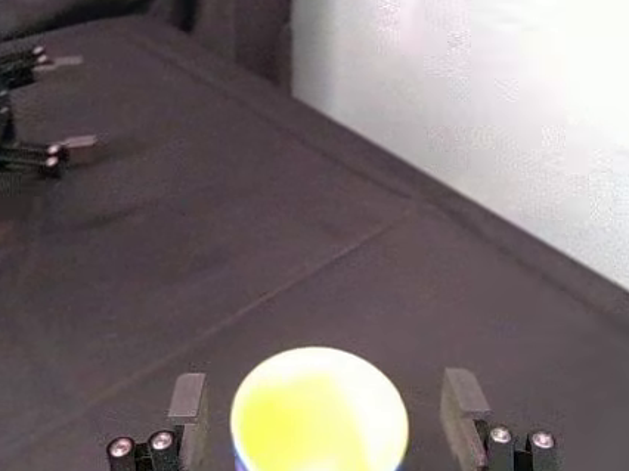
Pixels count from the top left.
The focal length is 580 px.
Input: Of point x=594, y=0 and point x=160, y=14, which sits deeper in the scene?
Output: point x=160, y=14
Input: Tell me which of point x=542, y=322 and point x=390, y=179 is more distant from the lens.
Output: point x=390, y=179
Input: distance camera point x=417, y=288
Output: 16.4 in
Input: the depth at point x=43, y=465?
Output: 12.2 in
Input: Is point x=545, y=77 in excess of 16 in from the lens? Yes or no?
Output: yes
Input: Determine the distance from point x=390, y=179 to point x=594, y=0.
Output: 12.2 in
